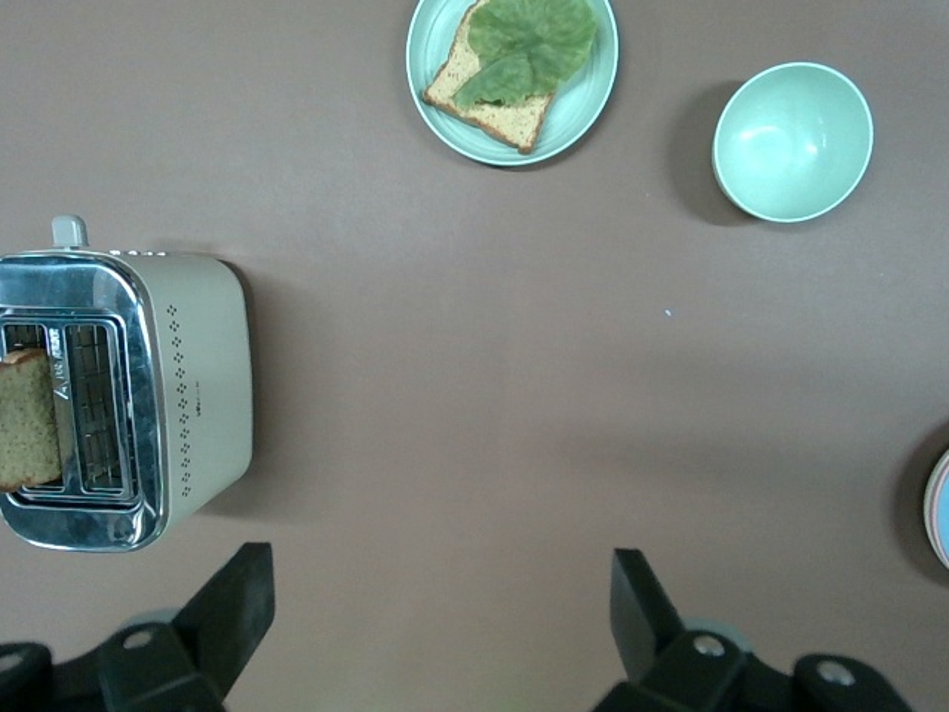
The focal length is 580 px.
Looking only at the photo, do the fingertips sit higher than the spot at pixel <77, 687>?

yes

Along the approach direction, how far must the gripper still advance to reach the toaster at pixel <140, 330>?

12 inches

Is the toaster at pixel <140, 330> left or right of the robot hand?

left

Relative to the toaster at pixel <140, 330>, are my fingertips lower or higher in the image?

lower

